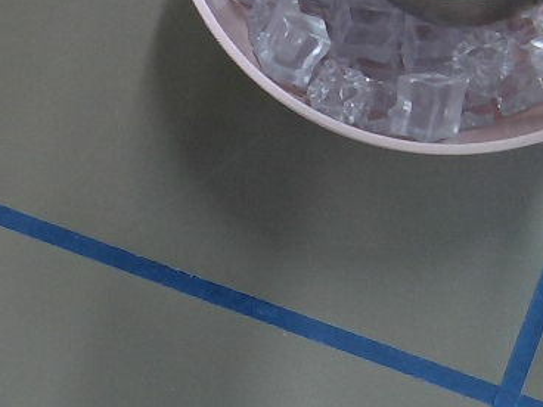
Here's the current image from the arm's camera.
the point at [222, 366] range from camera = 332mm
closer to camera (the point at [61, 326] vs the point at [285, 101]) = the point at [285, 101]
distance camera to the point at [406, 28] = 289mm
real distance the point at [365, 344] to the point at [214, 348] = 74mm
camera-to-point at [450, 162] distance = 336mm
the point at [214, 348] observed depth = 332mm
real distance the point at [450, 162] to the point at [61, 326] = 208mm
Euclidean distance the point at [406, 28] to the point at [222, 366] = 177mm
